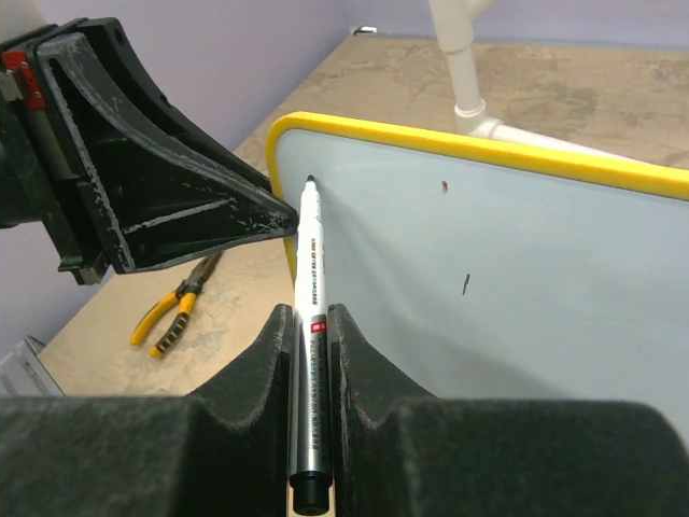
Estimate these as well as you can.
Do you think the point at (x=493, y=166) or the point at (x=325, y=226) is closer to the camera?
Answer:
The point at (x=493, y=166)
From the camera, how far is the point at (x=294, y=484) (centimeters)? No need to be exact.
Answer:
10 centimeters
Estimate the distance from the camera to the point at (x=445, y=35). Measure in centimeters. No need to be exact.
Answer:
45 centimeters
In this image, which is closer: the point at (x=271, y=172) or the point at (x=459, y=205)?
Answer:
The point at (x=459, y=205)
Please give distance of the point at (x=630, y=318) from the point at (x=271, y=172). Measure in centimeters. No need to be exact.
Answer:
16 centimeters
